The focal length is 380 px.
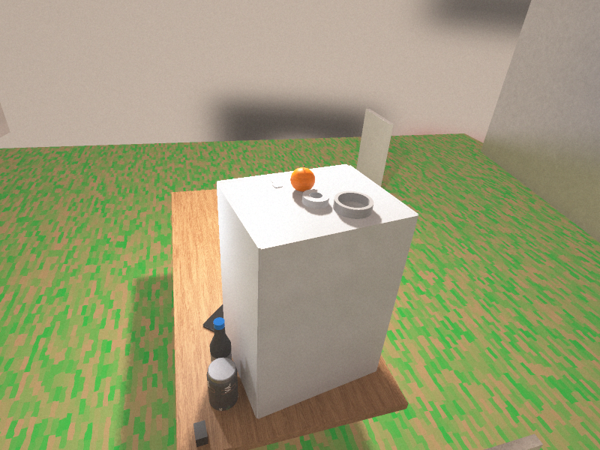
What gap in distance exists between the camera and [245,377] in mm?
1078

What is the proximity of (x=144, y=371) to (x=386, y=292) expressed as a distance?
1.712 meters

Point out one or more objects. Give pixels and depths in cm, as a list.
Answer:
- jar [222, 384]: 99.7 cm
- block [200, 433]: 96.7 cm

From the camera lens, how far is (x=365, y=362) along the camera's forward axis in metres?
1.148

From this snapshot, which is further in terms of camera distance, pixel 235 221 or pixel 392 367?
pixel 392 367

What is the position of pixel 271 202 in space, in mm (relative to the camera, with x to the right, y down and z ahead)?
(-68, -55, 910)

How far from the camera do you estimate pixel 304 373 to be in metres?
1.032

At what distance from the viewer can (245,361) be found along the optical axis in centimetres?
104.1

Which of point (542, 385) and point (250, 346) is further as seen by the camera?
point (542, 385)

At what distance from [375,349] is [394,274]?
28.8 cm

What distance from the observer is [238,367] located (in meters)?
1.152

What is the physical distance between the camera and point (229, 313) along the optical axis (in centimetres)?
113.0

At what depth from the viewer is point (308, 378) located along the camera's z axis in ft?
3.457

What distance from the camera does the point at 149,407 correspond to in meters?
1.961

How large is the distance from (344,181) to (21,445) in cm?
196.4

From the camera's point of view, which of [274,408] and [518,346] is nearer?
[274,408]

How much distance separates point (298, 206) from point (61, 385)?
1.930 metres

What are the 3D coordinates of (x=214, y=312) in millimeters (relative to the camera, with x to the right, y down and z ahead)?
(-312, 317, 1374)
